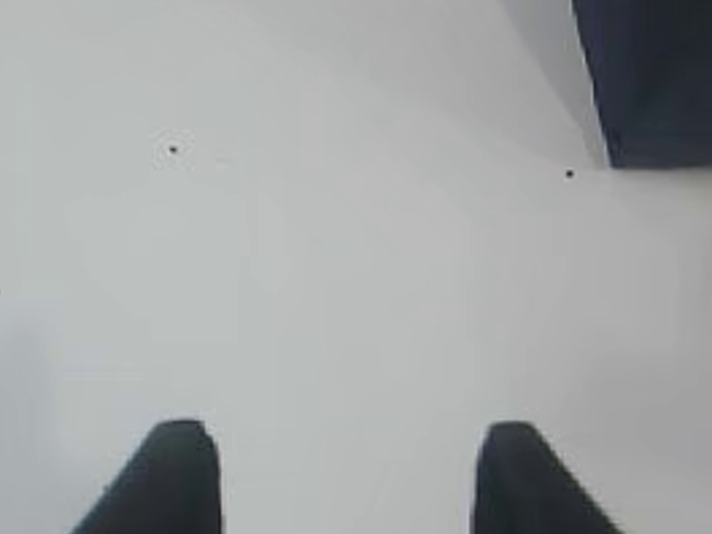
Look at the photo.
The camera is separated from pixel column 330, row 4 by 0.500 m.
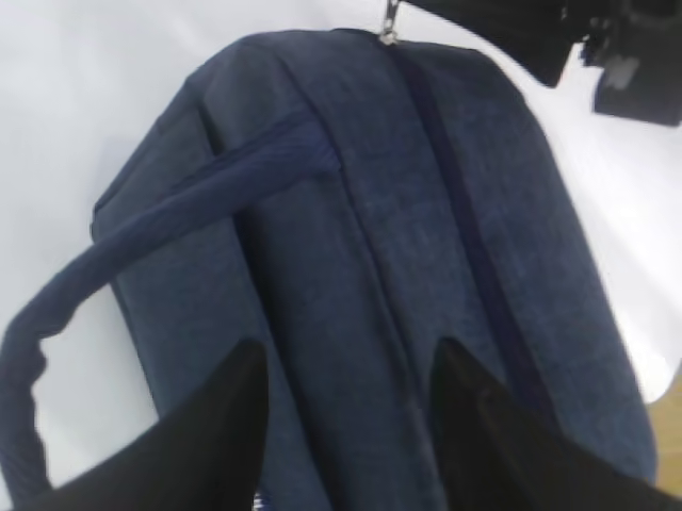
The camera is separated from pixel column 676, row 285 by 0.515 m.
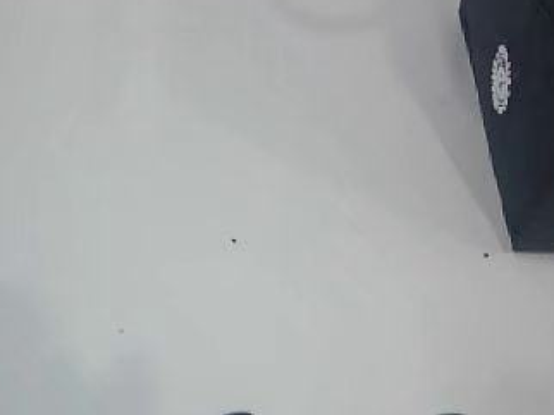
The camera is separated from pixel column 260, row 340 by 0.425 m.
